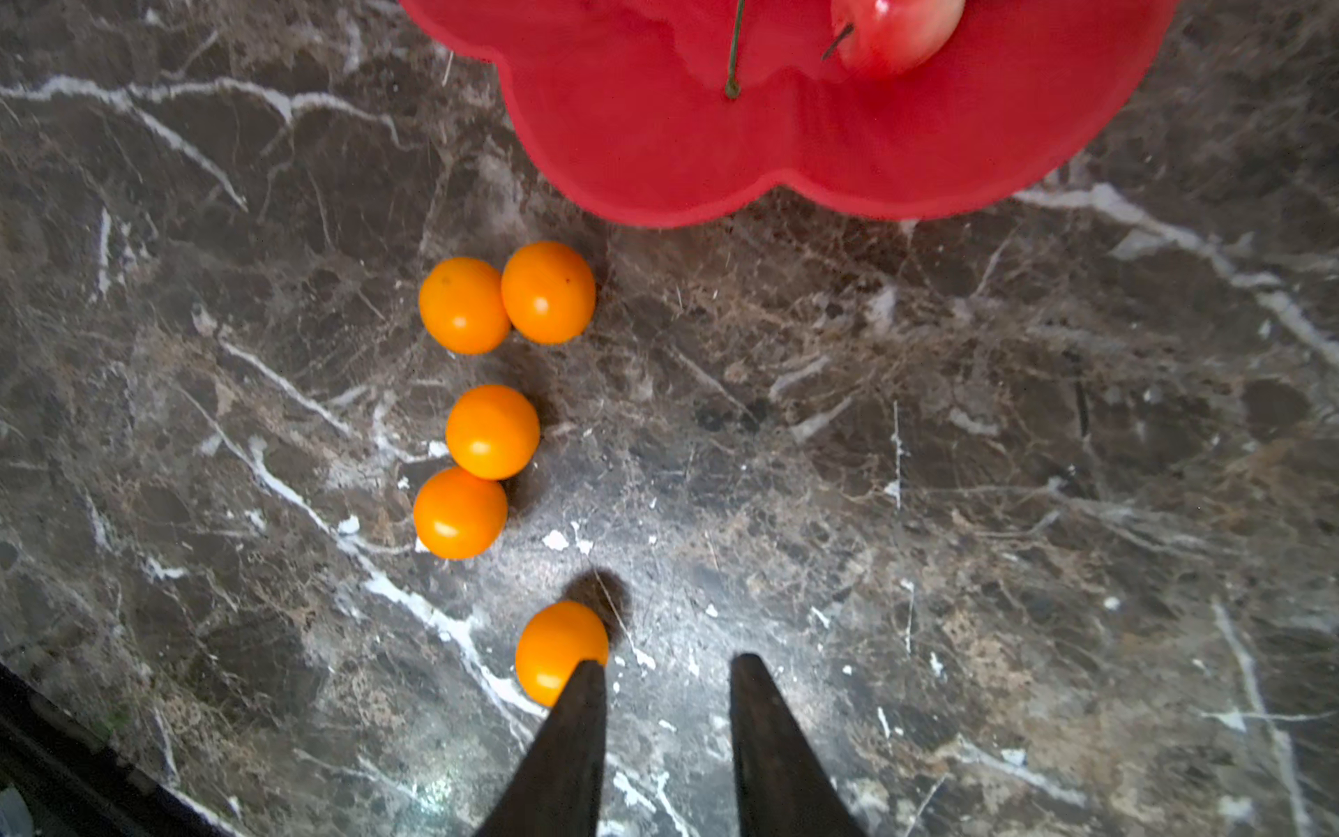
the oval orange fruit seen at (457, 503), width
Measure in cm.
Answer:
3.2
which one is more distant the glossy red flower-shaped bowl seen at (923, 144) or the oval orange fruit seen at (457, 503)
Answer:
oval orange fruit
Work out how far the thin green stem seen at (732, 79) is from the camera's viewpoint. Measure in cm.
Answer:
16.4
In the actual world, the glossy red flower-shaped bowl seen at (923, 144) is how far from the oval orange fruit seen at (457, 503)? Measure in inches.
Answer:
7.1
